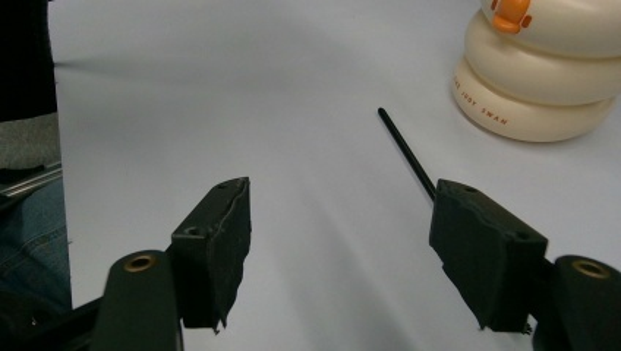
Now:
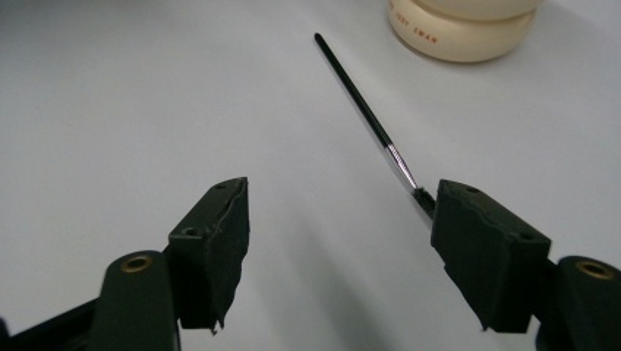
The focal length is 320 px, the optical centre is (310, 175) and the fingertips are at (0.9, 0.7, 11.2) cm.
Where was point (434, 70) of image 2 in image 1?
[502, 147]
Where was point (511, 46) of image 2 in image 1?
[583, 130]
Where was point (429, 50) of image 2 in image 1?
[498, 129]
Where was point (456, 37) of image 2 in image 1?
[524, 117]
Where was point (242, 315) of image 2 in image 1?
out of view
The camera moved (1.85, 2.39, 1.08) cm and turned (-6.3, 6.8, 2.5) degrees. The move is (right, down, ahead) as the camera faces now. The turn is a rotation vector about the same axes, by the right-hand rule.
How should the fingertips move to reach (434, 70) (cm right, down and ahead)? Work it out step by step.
In image 1: (502, 147)
Lens distortion: small
Corrected for the turn = (502, 147) rotated by (6.3, -6.8, -2.5) degrees = (454, 107)
Shift in y = 107 - 70 = 37 px
Pixels from centre = 107 - 175 = -68 px
Depth = (focal length · move down - pixels from centre · move ahead) / shift = (320 · 2.39 - (-68) · 1.08) / 37 = (764.8 - (-73.44)) / 37 = 838.24 / 37 = 22.7 cm
Right of the camera = (x - centre x) · depth / focal length = (434 - 310) · 22.7 / 320 = 8.8 cm
Down from the camera = (y - centre y) · depth / focal length = (70 - 175) · 22.7 / 320 = -7.4 cm
From the fingertips = (right, down, depth) - fingertips = (8.8, -7.4, 22.7) - (0.9, 0.7, 11.2) = (7.9, -8.1, 11.5) cm
Between the fingers? no
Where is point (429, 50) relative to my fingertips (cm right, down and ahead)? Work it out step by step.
In image 1: (498, 129)
Lens distortion: small
Corrected for the turn = (498, 129) rotated by (6.3, -6.8, -2.5) degrees = (451, 89)
Shift in y = 89 - 50 = 39 px
Pixels from centre = 89 - 175 = -86 px
Depth = (focal length · move down - pixels from centre · move ahead) / shift = (320 · 2.39 - (-86) · 1.08) / 39 = (764.8 - (-92.88)) / 39 = 857.68 / 39 = 22.0 cm
Right of the camera ≈ 8.3 cm
Down from the camera ≈ -8.7 cm
From the fingertips = (right, down, depth) - fingertips = (8.3, -8.7, 22.0) - (0.9, 0.7, 11.2) = (7.4, -9.4, 10.8) cm
Between the fingers? no
